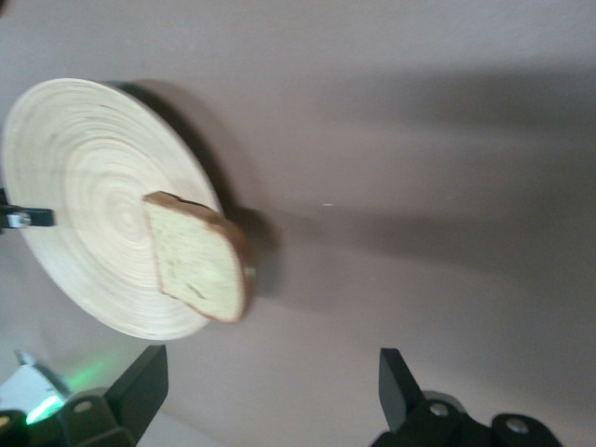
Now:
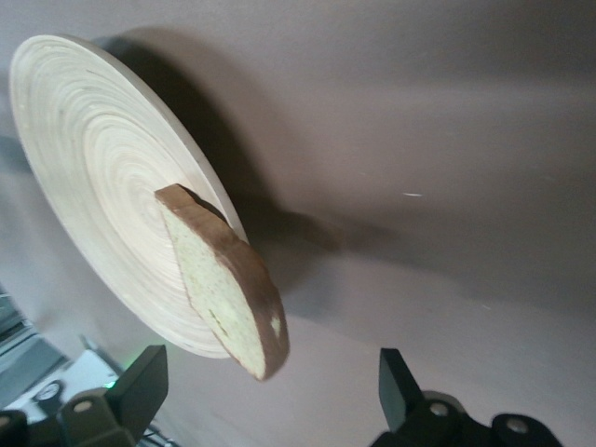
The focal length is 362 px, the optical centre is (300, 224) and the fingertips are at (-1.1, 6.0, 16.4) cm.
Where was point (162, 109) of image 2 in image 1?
[170, 131]
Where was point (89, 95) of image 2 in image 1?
[91, 123]
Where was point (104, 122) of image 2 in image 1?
[97, 144]
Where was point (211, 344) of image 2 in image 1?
[177, 326]
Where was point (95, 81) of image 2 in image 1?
[103, 113]
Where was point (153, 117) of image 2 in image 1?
[153, 139]
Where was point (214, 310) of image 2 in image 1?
[194, 280]
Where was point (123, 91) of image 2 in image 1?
[131, 120]
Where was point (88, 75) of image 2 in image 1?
[99, 108]
